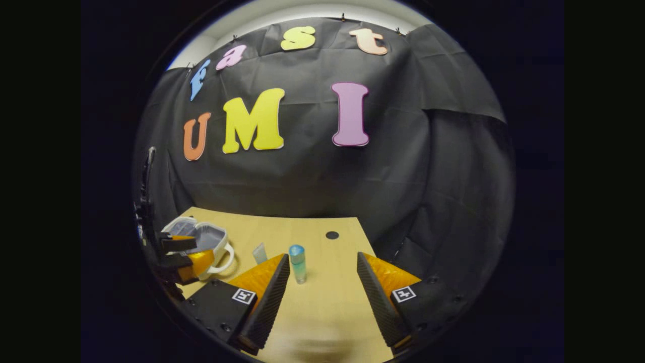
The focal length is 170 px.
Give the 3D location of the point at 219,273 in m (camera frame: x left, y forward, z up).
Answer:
(0.336, 0.424, -0.293)

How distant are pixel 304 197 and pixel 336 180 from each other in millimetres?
182

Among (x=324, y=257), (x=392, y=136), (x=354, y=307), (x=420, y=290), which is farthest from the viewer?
(x=392, y=136)

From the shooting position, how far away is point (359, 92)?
0.600 metres

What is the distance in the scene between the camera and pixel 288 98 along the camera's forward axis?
626 mm

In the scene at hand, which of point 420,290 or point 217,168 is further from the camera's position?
point 217,168

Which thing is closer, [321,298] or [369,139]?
[321,298]

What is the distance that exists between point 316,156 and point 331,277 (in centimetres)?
55.5

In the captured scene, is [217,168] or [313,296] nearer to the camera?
[313,296]

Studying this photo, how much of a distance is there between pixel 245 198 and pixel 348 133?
63.1cm

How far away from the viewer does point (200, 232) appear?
56.8 cm

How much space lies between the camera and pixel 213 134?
70.6 centimetres

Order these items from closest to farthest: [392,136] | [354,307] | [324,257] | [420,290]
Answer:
[420,290] → [354,307] → [324,257] → [392,136]

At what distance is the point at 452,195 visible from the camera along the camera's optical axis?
2.008ft

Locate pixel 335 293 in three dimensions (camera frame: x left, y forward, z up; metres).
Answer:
(-0.047, 0.394, -0.311)

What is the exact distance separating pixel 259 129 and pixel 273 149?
0.444 ft

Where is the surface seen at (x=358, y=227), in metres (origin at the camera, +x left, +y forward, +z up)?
(-0.184, 0.749, -0.162)

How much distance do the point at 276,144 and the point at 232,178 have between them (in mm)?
315

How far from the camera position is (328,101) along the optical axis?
2.041 feet

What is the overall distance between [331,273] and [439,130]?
901 millimetres

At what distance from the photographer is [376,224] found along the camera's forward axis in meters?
0.871

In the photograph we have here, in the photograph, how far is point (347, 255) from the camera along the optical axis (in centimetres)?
56.2

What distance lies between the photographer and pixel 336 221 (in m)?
0.814
